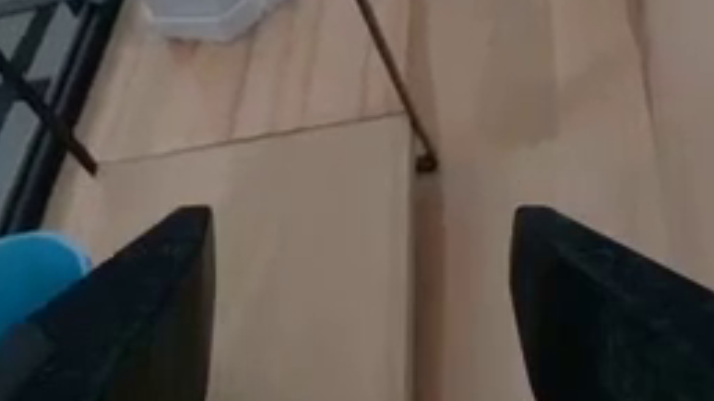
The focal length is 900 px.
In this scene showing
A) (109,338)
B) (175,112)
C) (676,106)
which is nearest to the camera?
(109,338)

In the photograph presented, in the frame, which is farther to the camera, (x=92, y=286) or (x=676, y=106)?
(x=676, y=106)

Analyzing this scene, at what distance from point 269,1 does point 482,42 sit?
0.17 metres

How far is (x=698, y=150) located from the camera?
475 millimetres

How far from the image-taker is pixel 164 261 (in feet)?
0.29

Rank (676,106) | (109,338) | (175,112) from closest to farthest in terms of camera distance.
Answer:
(109,338) < (676,106) < (175,112)

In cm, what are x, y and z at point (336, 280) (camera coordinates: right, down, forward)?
(-1.1, 3.8, 44.0)

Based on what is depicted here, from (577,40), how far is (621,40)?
0.03m

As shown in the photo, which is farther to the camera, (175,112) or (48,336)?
(175,112)

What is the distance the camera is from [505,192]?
1.633 feet

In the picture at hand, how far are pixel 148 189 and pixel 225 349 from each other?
0.13 metres

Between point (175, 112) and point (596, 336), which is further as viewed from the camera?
point (175, 112)

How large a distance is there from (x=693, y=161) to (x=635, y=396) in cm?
42.0

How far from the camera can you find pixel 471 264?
47.7 centimetres

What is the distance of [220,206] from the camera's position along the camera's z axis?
492mm

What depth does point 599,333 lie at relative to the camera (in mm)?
86

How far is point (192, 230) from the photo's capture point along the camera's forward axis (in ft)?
0.32

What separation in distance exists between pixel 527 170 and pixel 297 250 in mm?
138

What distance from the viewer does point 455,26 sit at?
584 mm

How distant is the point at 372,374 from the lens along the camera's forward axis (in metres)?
0.41

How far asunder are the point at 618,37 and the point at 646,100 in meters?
0.05

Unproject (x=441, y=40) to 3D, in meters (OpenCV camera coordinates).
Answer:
(0.054, -0.105, 0.581)

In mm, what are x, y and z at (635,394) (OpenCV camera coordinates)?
(24, 16, 81)
